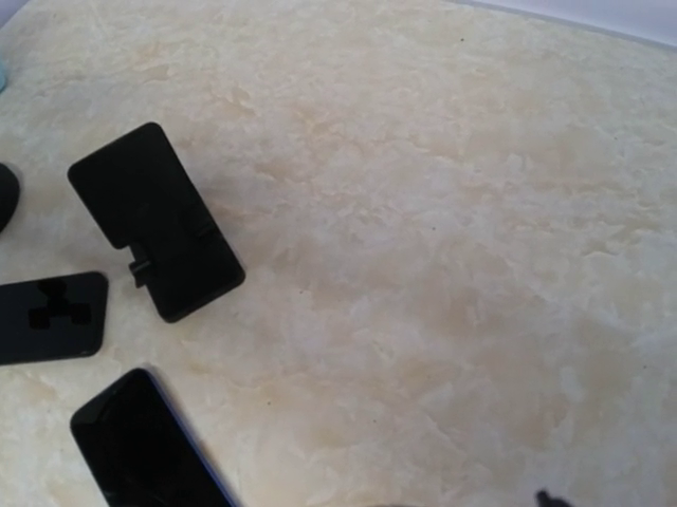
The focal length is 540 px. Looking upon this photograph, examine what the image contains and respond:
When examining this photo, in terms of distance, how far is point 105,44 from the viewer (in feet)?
1.937

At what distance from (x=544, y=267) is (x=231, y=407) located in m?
0.240

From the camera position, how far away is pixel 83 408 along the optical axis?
35.1cm

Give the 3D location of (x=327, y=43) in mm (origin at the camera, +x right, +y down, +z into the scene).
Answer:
(-6, -215, 530)

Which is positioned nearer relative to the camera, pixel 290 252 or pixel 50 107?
pixel 290 252

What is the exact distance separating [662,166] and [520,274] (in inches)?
6.63

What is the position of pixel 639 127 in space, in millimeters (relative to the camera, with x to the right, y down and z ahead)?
(268, -111, 428)

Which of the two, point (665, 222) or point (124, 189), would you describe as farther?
point (665, 222)

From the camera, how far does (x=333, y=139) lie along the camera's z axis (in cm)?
46.0

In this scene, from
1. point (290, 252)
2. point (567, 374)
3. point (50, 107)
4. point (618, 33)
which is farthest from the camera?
point (50, 107)

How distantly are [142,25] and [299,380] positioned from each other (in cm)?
48.1

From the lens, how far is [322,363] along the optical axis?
0.359 metres

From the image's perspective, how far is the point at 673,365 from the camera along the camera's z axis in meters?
0.324

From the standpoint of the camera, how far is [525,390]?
13.04 inches

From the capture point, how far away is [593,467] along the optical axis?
30.0 cm

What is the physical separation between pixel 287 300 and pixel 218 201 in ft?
0.373

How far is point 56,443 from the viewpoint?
34.9 cm

